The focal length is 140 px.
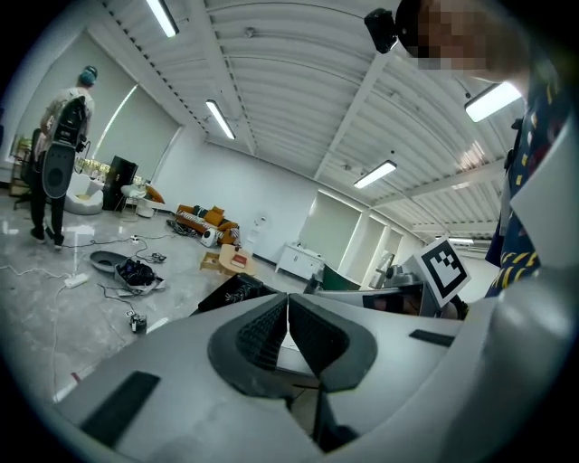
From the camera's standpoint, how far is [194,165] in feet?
12.132

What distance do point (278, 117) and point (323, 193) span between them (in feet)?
7.956

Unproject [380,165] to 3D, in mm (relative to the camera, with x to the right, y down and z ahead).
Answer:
(1470, -992, 1805)

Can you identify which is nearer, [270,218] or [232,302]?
[232,302]

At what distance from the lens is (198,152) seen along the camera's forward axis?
370.8cm

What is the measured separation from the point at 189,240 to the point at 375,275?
5611 mm

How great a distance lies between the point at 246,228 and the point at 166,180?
283.3 centimetres

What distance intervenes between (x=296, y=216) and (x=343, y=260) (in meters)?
2.008

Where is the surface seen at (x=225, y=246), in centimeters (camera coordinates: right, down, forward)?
(-99.7, 29.1, 209.3)

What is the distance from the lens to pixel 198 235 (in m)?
3.154

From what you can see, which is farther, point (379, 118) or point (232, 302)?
point (379, 118)

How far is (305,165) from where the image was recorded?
353.3cm

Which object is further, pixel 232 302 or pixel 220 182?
pixel 220 182

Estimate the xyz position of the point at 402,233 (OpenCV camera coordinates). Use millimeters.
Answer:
(4070, 187, 4014)

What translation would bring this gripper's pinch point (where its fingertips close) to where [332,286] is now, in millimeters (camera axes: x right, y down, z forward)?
(1151, 1435, 3157)

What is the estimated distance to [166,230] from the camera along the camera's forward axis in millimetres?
2404

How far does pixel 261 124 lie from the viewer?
2.477 meters

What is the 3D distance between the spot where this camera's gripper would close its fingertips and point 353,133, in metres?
2.520

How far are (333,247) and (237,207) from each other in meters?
3.073

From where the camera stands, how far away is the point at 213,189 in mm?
3762

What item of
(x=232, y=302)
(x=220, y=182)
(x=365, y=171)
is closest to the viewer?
(x=232, y=302)

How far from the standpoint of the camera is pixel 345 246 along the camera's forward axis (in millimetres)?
4016

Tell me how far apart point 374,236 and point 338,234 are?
1.291 metres

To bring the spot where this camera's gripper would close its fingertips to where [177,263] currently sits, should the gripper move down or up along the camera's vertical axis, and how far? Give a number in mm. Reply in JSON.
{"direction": "down", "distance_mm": 460}

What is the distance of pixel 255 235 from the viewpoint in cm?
353.9

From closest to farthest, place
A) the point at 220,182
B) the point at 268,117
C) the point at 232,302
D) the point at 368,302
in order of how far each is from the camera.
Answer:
the point at 368,302, the point at 232,302, the point at 268,117, the point at 220,182

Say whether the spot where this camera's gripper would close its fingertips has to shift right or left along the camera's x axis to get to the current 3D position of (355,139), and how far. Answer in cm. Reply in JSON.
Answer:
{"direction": "right", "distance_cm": 112.4}
